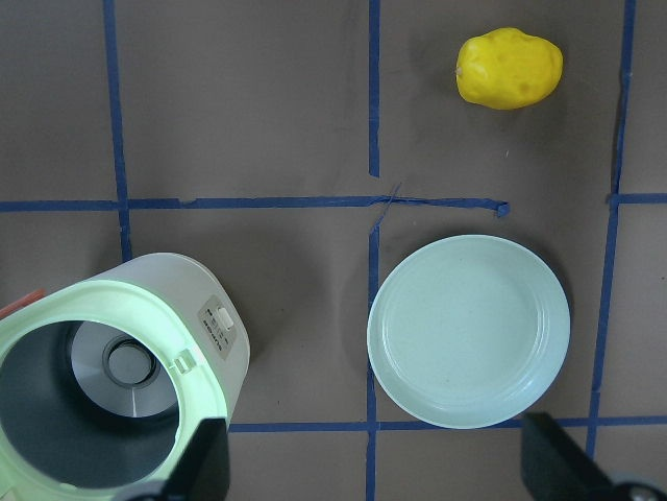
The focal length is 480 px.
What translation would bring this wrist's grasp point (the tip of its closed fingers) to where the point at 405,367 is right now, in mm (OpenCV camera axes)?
(56, 62, 330)

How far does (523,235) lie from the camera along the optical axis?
481 mm

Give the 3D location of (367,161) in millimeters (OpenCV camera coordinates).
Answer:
(27, -83, 466)

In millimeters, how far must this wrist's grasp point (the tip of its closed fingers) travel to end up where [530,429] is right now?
50

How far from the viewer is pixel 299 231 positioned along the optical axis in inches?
18.77

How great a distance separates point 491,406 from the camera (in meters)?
0.496

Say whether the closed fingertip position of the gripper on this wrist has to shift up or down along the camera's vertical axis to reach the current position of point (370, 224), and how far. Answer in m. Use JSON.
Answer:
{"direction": "up", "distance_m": 0.082}

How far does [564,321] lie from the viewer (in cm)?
47.7

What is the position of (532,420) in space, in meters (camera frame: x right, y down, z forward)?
(0.056, 0.050, 0.140)

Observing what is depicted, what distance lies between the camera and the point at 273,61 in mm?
448

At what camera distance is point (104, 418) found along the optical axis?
1.454 feet

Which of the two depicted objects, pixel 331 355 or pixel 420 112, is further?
pixel 331 355

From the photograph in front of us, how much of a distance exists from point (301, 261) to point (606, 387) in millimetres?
350

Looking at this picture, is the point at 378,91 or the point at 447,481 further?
the point at 447,481

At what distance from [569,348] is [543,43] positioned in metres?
0.301

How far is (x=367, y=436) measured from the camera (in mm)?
517

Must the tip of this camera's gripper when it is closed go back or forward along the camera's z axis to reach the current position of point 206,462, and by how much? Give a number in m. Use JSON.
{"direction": "back", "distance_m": 0.038}

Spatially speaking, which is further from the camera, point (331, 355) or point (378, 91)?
point (331, 355)

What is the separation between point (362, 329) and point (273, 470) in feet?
0.609

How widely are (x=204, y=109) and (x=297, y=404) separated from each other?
0.313 metres

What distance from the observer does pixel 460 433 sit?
51.8 cm

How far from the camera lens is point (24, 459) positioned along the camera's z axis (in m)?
0.346

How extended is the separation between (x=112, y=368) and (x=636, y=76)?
1.849 ft

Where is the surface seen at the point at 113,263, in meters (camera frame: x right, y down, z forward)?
(-0.226, 0.016, 0.480)

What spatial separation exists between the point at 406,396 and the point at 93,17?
1.536ft
